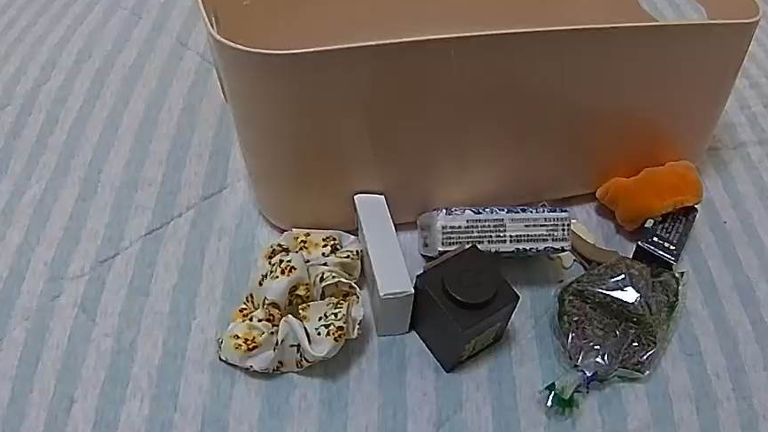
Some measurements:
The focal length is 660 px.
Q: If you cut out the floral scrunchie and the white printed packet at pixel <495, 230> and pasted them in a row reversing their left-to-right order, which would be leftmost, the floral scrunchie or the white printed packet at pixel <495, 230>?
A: The white printed packet
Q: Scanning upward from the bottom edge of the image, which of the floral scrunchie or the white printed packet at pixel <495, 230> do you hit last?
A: The white printed packet
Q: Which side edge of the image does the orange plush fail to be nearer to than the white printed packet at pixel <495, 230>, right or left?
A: Left
